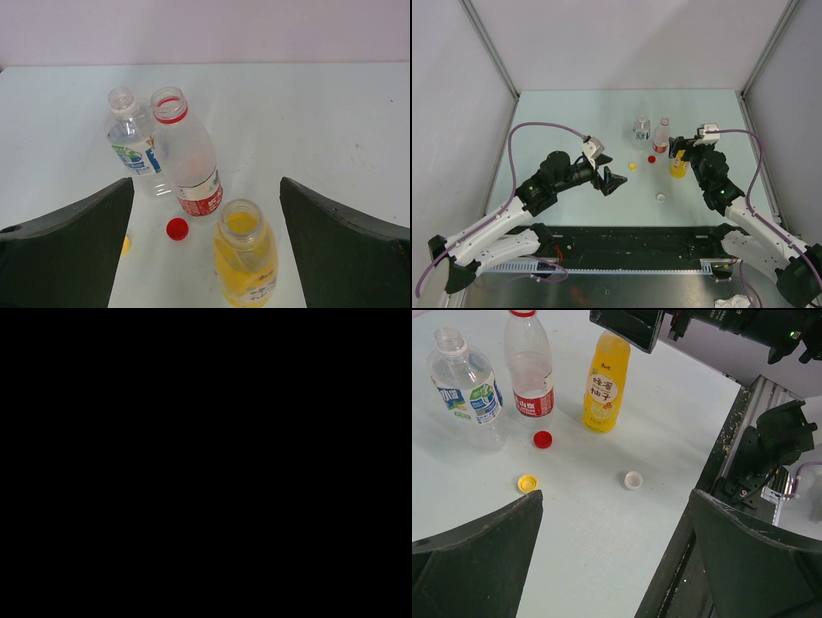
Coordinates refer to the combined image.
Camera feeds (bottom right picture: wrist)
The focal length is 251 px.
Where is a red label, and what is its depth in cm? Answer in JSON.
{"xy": [535, 405], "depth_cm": 40.5}
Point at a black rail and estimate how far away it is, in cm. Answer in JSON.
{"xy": [717, 470], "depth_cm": 50.6}
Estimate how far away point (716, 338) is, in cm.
67.3
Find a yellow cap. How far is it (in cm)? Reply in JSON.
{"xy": [528, 482], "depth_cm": 41.2}
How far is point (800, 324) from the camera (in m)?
0.236
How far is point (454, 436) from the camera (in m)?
0.428
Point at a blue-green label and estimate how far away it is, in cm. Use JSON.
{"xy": [466, 394], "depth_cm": 31.2}
